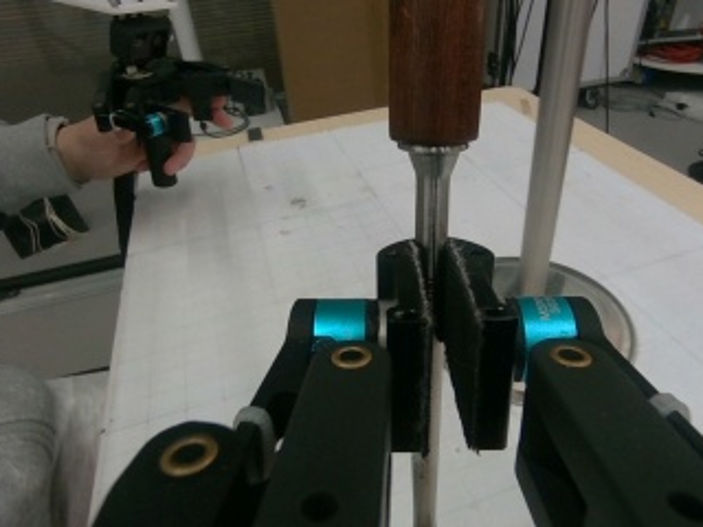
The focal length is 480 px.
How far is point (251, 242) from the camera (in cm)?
44.8
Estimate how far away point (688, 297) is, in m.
0.353
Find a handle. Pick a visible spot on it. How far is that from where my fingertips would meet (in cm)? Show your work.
Where the fingertips would meet: at (419, 290), depth ≈ 11.2 cm
Handle: at (438, 27), depth ≈ 8.5 cm
Ahead = object depth − fingertip depth = 8.5 − 11.2 = -2.7 cm
Right of the fingertips ≈ 0.1 cm
Down from the fingertips ≈ -4.9 cm
Straight-line distance = √(ahead² + right² + down²) = √((-2.7)² + 0.1² + (-4.9)²) = 5.6 cm
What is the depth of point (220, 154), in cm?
61.5
